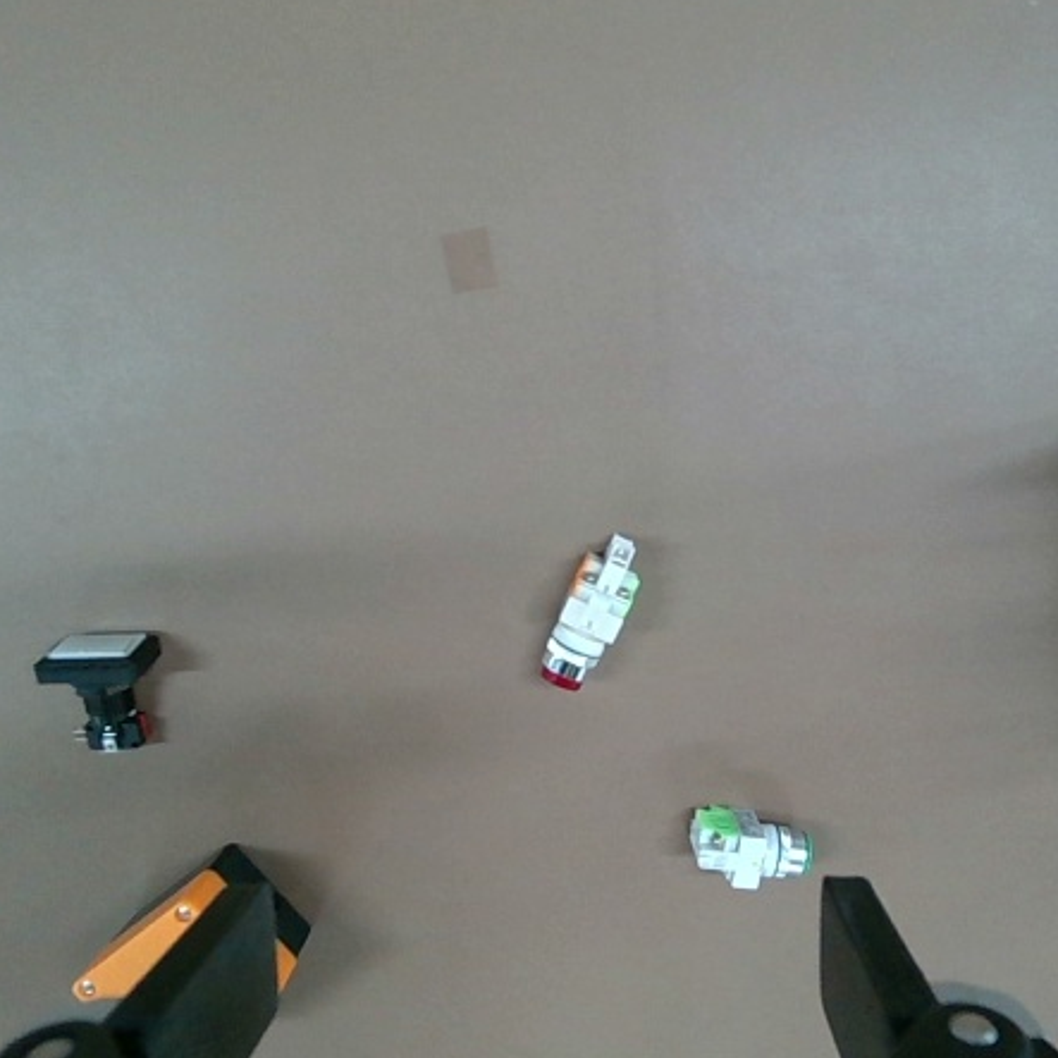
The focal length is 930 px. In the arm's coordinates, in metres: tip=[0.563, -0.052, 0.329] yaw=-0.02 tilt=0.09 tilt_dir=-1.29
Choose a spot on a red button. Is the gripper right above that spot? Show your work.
Red button: at (593, 614)
Going straight down, the gripper lands at: (574, 559)
Gap right in the picture: about 0.009 m
Gap up in the picture: about -0.022 m
Picture right, in the arm's axes = (cos(yaw), sin(yaw)) = (cos(-0.02), sin(-0.02)) = (1.000, -0.020)
Picture up, in the arm's axes = (-sin(yaw), cos(yaw)) = (0.020, 1.000)
Move = gap right * picture right + gap up * picture up = 0.009 * (1.000, -0.020) + (-0.022) * (0.020, 1.000) = (0.009, -0.022) m
New position = tip + move = (0.563, -0.052) + (0.009, -0.022) = (0.572, -0.074) m
Distance to move = sqrt(0.009^2 + (-0.022)^2) = 0.024 m
Lined up (within 0.02 m)? 0.024 >= 0.02, so no
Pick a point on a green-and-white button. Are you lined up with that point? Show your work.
Green-and-white button: at (748, 846)
Going straight down, the gripper lands at: (574, 559)
Gap right in the picture: about 0.088 m
Gap up in the picture: about -0.150 m
Picture right, in the arm's axes = (cos(yaw), sin(yaw)) = (cos(-0.02), sin(-0.02)) = (1.000, -0.020)
Picture up, in the arm's axes = (-sin(yaw), cos(yaw)) = (0.020, 1.000)
Move = gap right * picture right + gap up * picture up = 0.088 * (1.000, -0.020) + (-0.150) * (0.020, 1.000) = (0.085, -0.152) m
New position = tip + move = (0.563, -0.052) + (0.085, -0.152) = (0.648, -0.204) m
Distance to move = sqrt(0.085^2 + (-0.152)^2) = 0.174 m
Lined up (within 0.02 m)? 0.174 >= 0.02, so no
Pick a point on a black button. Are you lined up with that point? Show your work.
Black button: at (99, 684)
Going straight down, the gripper lands at: (574, 559)
Gap right in the picture: about -0.240 m
Gap up in the picture: about -0.050 m
Picture right, in the arm's axes = (cos(yaw), sin(yaw)) = (cos(-0.02), sin(-0.02)) = (1.000, -0.020)
Picture up, in the arm's axes = (-sin(yaw), cos(yaw)) = (0.020, 1.000)
Move = gap right * picture right + gap up * picture up = -0.240 * (1.000, -0.020) + (-0.050) * (0.020, 1.000) = (-0.241, -0.045) m
New position = tip + move = (0.563, -0.052) + (-0.241, -0.045) = (0.322, -0.097) m
Distance to move = sqrt((-0.241)^2 + (-0.045)^2) = 0.245 m
Lined up (within 0.02 m)? 0.245 >= 0.02, so no
